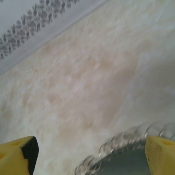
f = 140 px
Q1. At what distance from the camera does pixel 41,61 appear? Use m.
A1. about 0.495 m

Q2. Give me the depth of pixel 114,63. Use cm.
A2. about 29.5 cm

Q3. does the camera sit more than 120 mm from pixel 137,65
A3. yes

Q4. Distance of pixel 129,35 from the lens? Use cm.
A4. about 30.4 cm

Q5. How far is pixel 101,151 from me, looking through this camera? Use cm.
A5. about 23.1 cm

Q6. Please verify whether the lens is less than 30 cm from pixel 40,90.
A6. no

